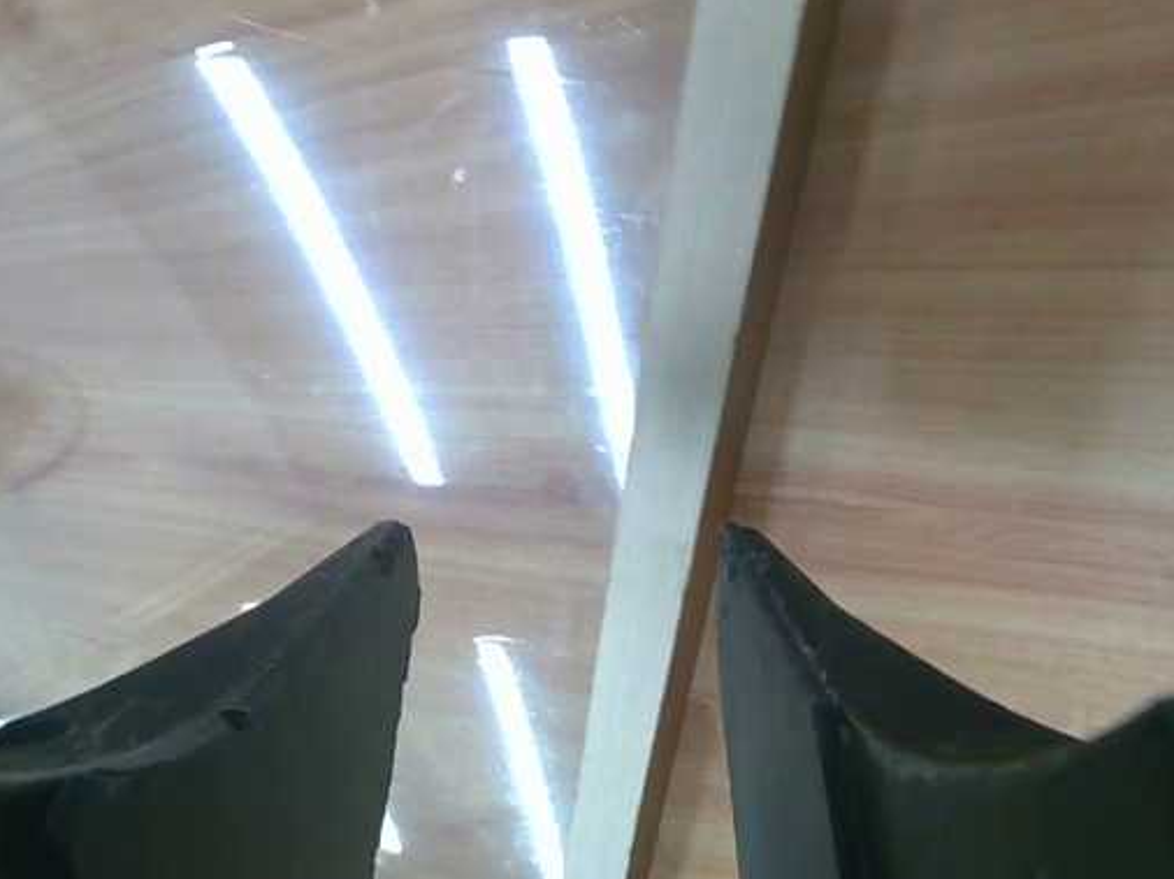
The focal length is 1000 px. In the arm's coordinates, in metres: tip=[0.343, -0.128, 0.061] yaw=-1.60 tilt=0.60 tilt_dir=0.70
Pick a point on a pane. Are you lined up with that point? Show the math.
Pane: at (216, 137)
Where the gripper would land if it went straight down: (625, 471)
Offset right in the picture: about -0.101 m
Offset up in the picture: about 0.047 m
Picture right, in the arm's axes = (cos(yaw), sin(yaw)) = (cos(-1.60), sin(-1.60)) = (-0.029, -1.000)
Picture up, in the arm's axes = (-sin(yaw), cos(yaw)) = (1.000, -0.029)
Move = offset right * picture right + offset up * picture up = -0.101 * (-0.029, -1.000) + 0.047 * (1.000, -0.029) = (0.050, 0.100) m
Target = tip + move = (0.343, -0.128) + (0.050, 0.100) = (0.393, -0.028) m
Length of the move = sqrt(0.050^2 + 0.100^2) = 0.112 m
Lined up (within 0.02 m)? 0.112 >= 0.02, so no
